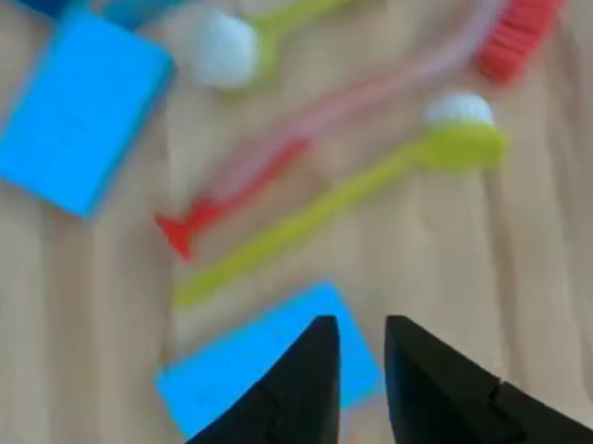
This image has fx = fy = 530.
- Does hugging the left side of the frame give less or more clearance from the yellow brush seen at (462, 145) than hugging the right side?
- more
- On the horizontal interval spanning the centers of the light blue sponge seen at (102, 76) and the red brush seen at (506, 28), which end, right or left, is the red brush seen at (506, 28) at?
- right
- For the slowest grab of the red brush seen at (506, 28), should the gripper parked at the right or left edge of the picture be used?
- left
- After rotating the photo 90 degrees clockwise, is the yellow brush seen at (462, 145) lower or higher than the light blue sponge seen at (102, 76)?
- lower
